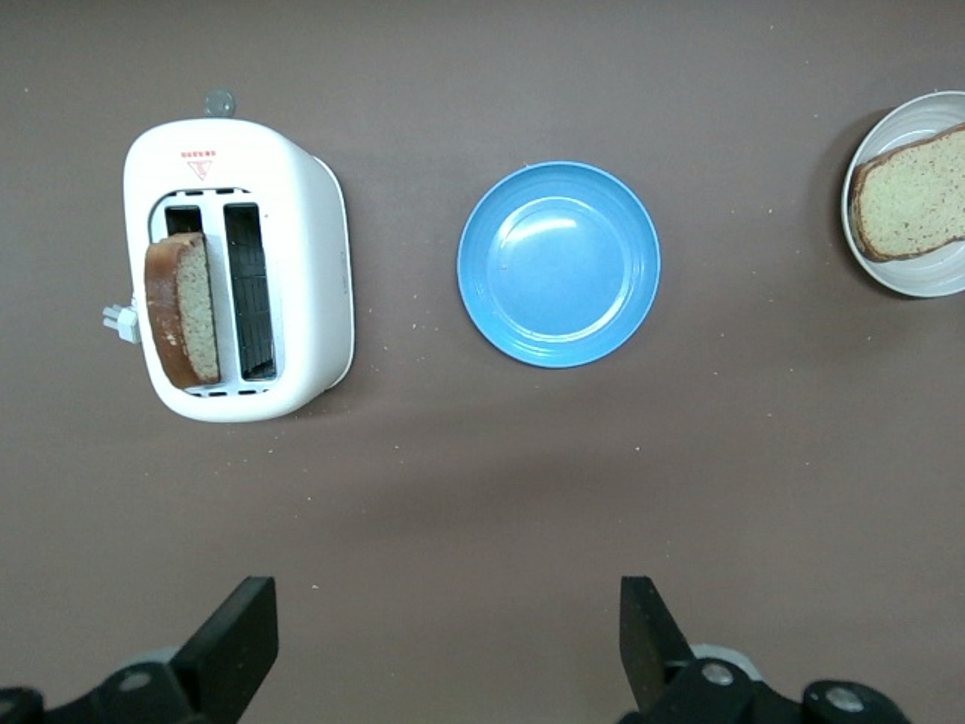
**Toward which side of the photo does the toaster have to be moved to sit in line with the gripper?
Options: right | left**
right

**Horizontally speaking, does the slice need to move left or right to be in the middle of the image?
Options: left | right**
right

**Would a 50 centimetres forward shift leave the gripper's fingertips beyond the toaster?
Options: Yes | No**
Yes

